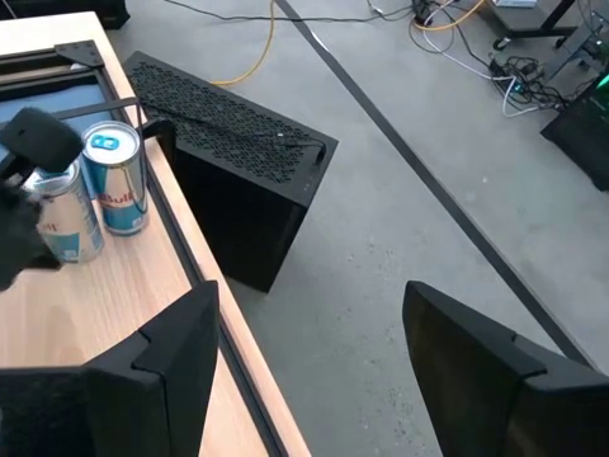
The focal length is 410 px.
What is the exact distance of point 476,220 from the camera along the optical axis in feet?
6.12

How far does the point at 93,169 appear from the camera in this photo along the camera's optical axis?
36.5cm

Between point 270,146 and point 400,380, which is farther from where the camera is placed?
point 400,380

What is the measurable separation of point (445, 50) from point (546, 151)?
0.84m

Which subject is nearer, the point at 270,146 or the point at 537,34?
the point at 270,146

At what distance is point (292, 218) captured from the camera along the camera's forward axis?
1.01 metres

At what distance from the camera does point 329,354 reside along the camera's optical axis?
1371mm

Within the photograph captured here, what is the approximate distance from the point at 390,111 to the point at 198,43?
3.334 ft

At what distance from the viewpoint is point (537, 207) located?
2001 millimetres

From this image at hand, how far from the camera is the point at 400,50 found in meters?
2.41

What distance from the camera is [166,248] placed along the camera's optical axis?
47.1 cm

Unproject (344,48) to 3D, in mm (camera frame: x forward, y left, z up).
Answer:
(2290, -216, 993)

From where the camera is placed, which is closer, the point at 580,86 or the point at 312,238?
the point at 312,238

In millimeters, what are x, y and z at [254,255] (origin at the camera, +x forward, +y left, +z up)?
(1209, 150, -81)

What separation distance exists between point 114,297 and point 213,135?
0.64 m

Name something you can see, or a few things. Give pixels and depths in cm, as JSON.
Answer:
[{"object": "black box", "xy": [235, 165], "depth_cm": 96.2}]

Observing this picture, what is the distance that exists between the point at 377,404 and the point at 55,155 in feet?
4.19

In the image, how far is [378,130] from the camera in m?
2.01
